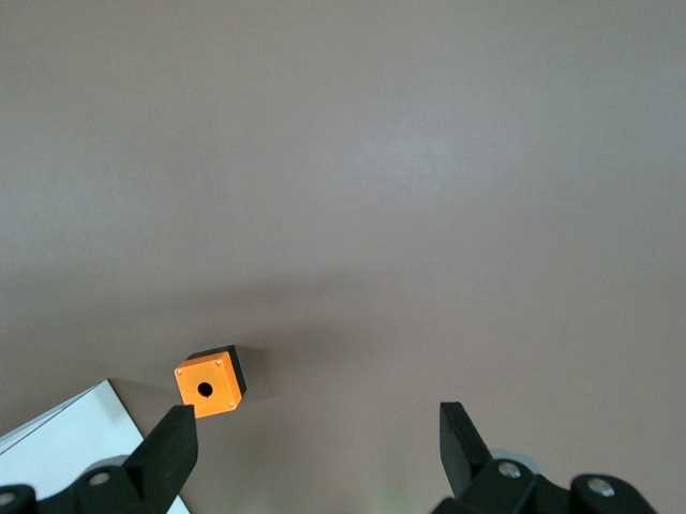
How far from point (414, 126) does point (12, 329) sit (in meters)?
0.693

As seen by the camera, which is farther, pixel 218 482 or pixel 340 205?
pixel 218 482

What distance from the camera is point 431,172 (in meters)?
0.600

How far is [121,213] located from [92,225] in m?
0.049

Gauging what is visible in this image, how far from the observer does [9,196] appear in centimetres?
62.0

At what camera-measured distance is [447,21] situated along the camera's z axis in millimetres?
572

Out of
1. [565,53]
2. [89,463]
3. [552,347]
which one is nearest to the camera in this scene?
[89,463]

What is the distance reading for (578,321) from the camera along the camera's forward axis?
0.623 metres

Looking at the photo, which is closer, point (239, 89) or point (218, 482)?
point (239, 89)

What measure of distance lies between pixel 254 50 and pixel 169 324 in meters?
0.427

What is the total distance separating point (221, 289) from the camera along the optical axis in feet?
2.072

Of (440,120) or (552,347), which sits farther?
(552,347)

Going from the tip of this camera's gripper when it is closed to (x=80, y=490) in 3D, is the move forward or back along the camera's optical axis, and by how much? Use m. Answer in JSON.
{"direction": "back", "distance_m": 0.063}

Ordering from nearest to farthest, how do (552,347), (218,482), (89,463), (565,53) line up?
1. (89,463)
2. (565,53)
3. (552,347)
4. (218,482)

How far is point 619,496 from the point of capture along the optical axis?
0.092m

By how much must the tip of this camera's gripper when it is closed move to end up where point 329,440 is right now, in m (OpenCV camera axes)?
(-0.015, 0.231, 0.496)

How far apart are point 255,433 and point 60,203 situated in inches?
18.25

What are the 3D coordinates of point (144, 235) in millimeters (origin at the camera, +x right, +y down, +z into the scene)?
(-304, -36, 623)

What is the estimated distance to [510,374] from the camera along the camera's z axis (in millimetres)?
637

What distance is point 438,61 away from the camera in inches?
22.81

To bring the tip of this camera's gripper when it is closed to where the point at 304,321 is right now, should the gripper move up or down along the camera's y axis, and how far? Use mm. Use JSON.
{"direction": "down", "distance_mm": 37}

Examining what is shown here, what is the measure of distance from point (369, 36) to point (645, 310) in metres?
0.572

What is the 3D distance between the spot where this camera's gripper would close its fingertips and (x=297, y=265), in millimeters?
467

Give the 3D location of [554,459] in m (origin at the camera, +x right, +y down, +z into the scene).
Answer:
(0.333, 0.321, 0.654)

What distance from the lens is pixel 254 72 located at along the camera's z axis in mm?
588

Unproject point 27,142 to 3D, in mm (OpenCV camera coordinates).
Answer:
(-472, -172, 609)

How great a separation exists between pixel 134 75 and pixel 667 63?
0.751 m
